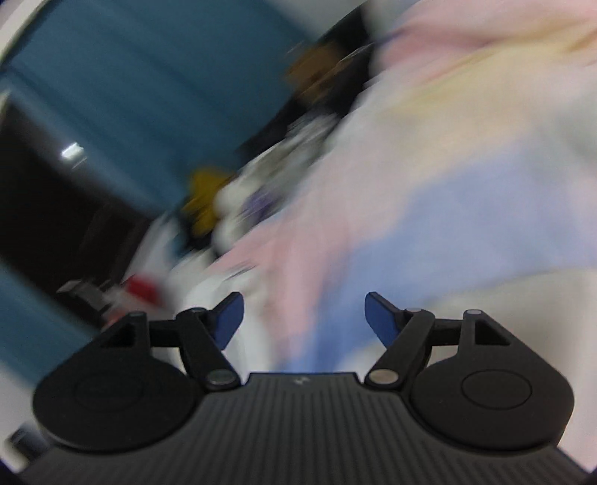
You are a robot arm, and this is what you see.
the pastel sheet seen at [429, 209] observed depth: 11 in
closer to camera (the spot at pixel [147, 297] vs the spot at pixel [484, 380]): the spot at pixel [484, 380]
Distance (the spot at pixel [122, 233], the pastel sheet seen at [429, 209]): 71 in
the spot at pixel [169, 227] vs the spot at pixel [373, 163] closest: the spot at pixel [373, 163]
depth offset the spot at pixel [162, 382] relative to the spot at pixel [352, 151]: -15 in
